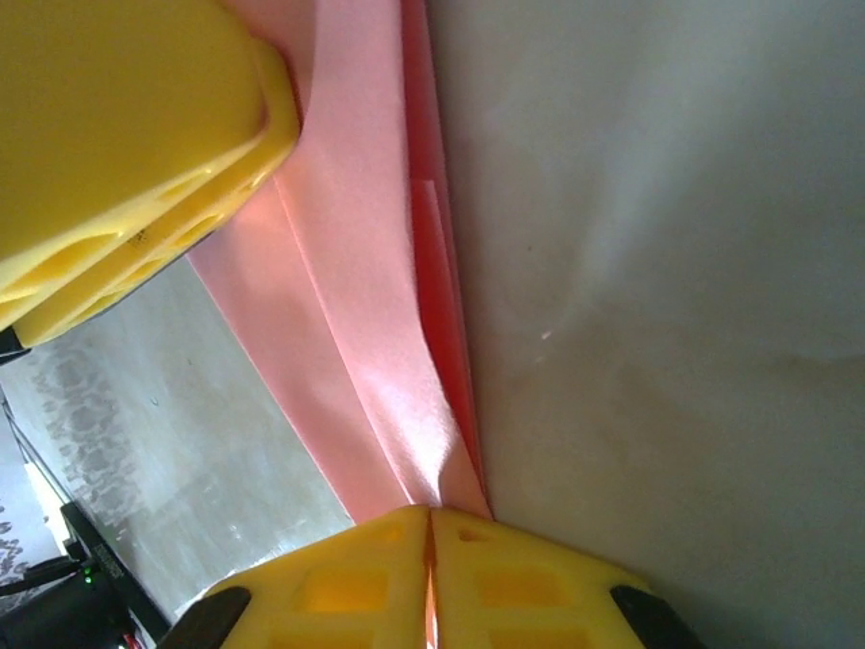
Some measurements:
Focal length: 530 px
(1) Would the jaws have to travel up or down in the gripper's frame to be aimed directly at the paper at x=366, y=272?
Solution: Up
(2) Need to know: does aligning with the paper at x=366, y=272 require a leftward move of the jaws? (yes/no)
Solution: Yes
